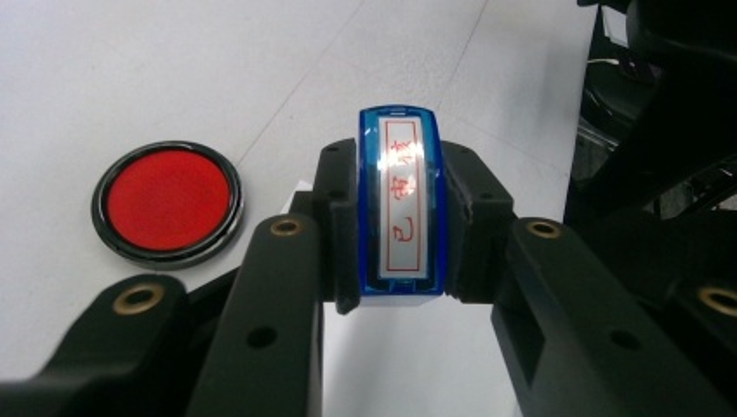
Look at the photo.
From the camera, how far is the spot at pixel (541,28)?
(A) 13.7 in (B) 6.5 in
(A)

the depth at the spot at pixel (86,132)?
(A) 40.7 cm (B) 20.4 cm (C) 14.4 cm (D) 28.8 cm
(B)

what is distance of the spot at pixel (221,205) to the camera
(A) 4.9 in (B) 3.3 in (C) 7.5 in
(C)

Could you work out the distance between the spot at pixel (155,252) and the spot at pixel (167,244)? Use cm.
0.6 cm

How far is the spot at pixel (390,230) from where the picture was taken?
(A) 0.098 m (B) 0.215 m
(A)

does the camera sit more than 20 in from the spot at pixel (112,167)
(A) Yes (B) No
(B)

